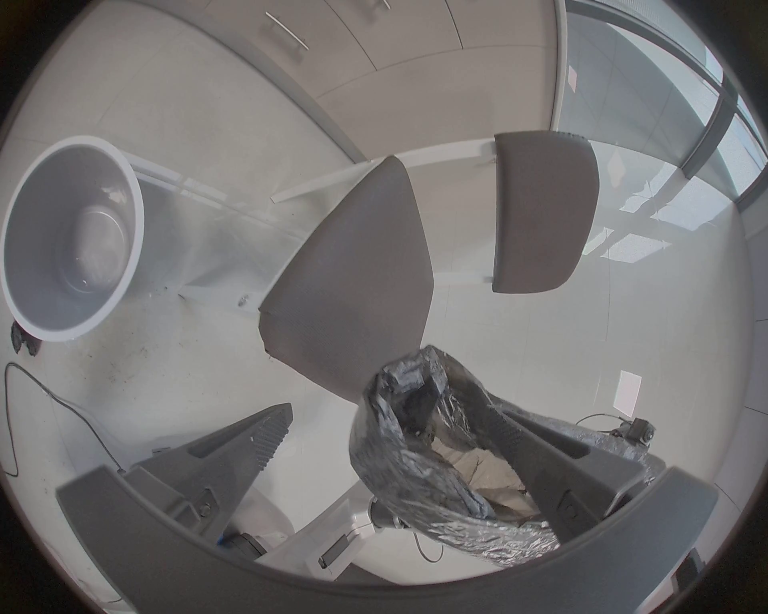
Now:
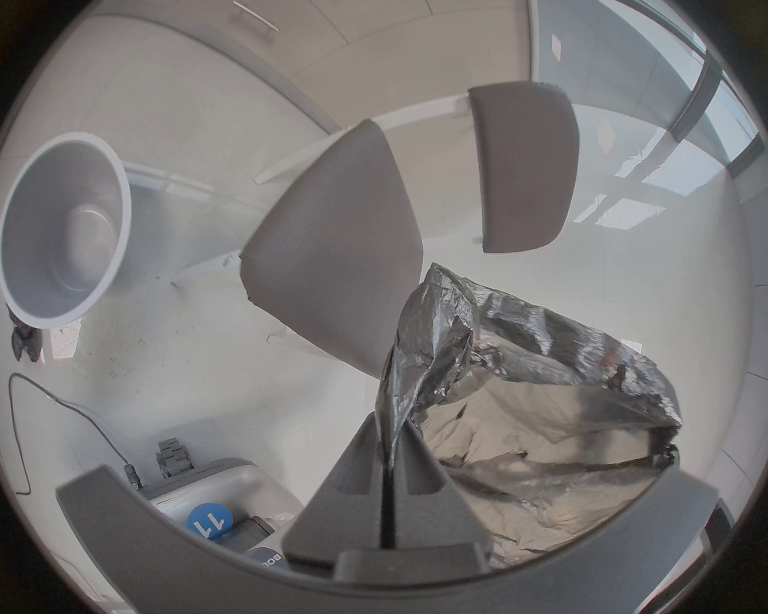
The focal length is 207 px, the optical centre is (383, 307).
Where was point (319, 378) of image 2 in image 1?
[317, 398]
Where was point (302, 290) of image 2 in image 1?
[317, 343]
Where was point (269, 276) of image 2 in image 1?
[287, 331]
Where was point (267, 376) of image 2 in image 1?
[266, 393]
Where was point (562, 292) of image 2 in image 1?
[566, 330]
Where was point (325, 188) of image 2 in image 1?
[347, 236]
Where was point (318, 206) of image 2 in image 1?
[339, 257]
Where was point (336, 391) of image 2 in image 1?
[332, 412]
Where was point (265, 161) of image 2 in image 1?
[284, 179]
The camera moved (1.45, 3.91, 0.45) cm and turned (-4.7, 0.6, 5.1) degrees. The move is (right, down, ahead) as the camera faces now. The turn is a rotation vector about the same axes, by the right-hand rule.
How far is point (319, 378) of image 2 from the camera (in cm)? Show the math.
Match in image 1: (317, 398)
Lens distortion: too large to triangulate
Estimated depth ≈ 82.3 cm
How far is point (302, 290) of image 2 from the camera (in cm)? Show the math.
Match in image 1: (317, 343)
Lens distortion: small
With the camera's turn undone = (317, 343) rotated by (4.7, -0.6, -5.1) degrees = (318, 332)
Parallax in y = 332 − 290 = 42 px
Pixels from centre = 332 − 307 = 25 px
Depth = (focal length × move down − pixels from centre × move ahead) / parallax = (207 × 3.91 − 25 × 0.45) / 42 = (809.37 − 11.25) / 42 = 798.12 / 42 = 19.0 cm
